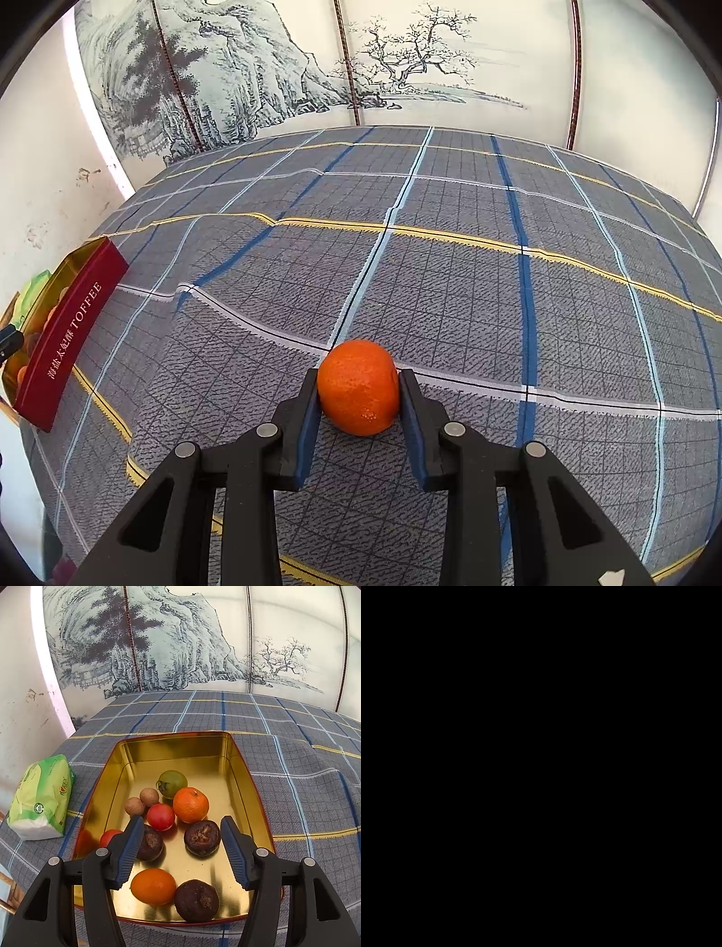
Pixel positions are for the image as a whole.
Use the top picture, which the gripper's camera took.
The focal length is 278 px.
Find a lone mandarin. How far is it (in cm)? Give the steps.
Position in the image: (358, 387)
Endpoints: (317, 390), (398, 385)
Span in the image = sqrt((398 - 317)^2 + (390 - 385)^2) = 81 px
Physical span ≈ 3.1 cm
Depth = focal length * physical span / span in the image = 278 * 3.1 / 81 = 10.6 cm
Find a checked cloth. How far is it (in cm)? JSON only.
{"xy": [497, 293], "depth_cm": 15.5}
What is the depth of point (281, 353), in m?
0.148
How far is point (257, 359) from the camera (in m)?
0.146
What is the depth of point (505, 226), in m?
0.196
